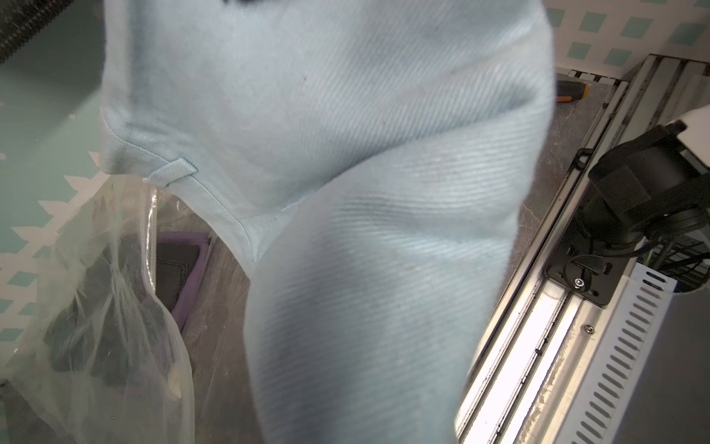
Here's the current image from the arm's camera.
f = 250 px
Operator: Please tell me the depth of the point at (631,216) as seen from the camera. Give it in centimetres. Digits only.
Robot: 23.8
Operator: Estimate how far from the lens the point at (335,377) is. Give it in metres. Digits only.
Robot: 0.069
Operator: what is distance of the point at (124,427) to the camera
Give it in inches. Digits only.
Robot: 16.1
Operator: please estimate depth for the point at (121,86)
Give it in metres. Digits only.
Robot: 0.116
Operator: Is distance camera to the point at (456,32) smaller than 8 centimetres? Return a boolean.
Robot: True
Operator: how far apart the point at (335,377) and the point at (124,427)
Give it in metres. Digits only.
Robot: 0.582
